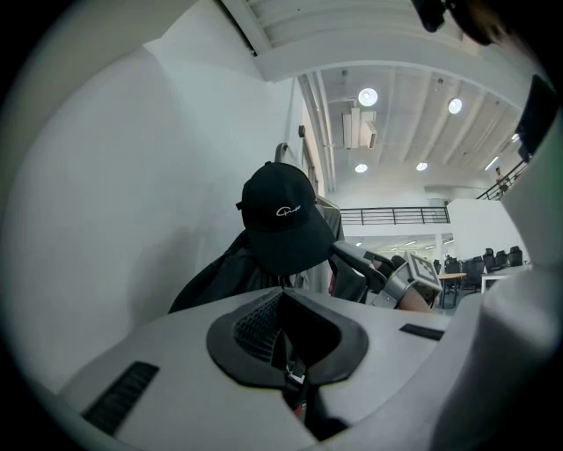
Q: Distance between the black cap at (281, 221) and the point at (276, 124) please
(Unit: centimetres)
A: 110.9 cm
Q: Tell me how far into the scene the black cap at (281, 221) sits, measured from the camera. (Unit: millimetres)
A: 238 mm.
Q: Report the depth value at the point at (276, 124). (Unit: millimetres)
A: About 966 mm.
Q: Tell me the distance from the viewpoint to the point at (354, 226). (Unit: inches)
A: Roughly 209.5 in from the viewpoint.
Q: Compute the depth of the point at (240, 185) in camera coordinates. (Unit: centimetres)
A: Close to 58.3 cm.
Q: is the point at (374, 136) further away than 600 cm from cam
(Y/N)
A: N
